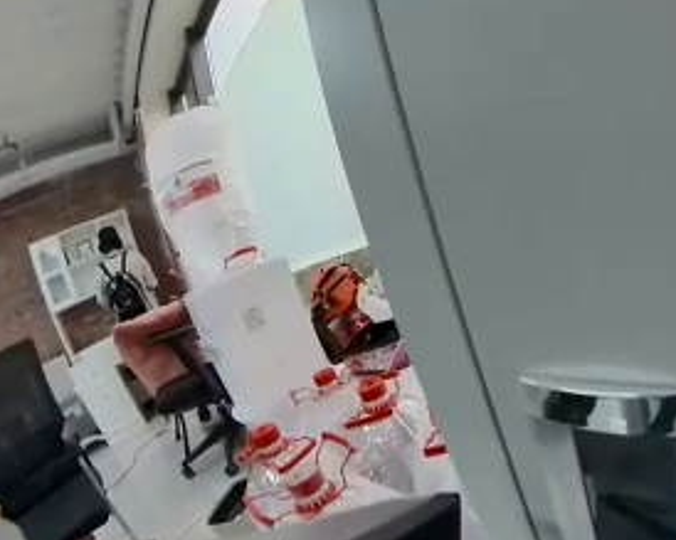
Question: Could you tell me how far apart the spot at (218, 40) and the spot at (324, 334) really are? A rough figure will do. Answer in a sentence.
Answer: My estimate is 235 cm.

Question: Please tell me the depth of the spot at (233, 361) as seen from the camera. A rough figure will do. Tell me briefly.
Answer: Somewhere near 118 cm.

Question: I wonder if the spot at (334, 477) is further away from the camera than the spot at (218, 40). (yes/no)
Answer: no

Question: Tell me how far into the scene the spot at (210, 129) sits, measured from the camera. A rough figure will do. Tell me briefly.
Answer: About 122 cm from the camera.

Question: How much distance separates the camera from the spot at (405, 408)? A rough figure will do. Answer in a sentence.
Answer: The camera is 77 cm from the spot at (405, 408).

